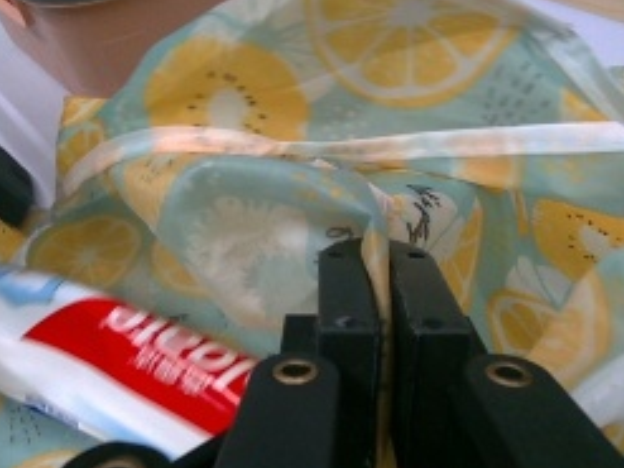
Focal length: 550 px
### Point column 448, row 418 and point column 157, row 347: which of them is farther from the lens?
Point column 157, row 347.

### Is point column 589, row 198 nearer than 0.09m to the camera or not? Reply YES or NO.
NO.

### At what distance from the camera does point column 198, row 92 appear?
0.178m.

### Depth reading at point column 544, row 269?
0.193m.

